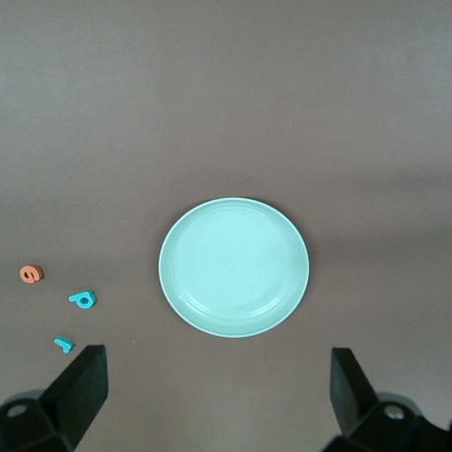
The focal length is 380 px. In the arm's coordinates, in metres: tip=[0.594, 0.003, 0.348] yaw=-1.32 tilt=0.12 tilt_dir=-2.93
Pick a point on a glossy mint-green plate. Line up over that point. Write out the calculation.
Glossy mint-green plate: pixel (232, 257)
Spot straight below the gripper: (237, 203)
Gap right in the picture ≈ -0.008 m
Gap up in the picture ≈ -0.077 m
Picture right, in the arm's axes = (cos(yaw), sin(yaw)) = (cos(-1.32), sin(-1.32)) = (0.248, -0.969)
Picture up, in the arm's axes = (-sin(yaw), cos(yaw)) = (0.969, 0.248)
Move = gap right · picture right + gap up · picture up = -0.008 · (0.248, -0.969) + (-0.077) · (0.969, 0.248) = (-0.077, -0.011) m
Goal = tip + move = (0.594, 0.003) + (-0.077, -0.011) = (0.517, -0.008) m
Distance to move = √((-0.077)² + (-0.011)²) = 0.078 m
Already lined up (within 0.02 m)? 0.078 ≥ 0.02, so no
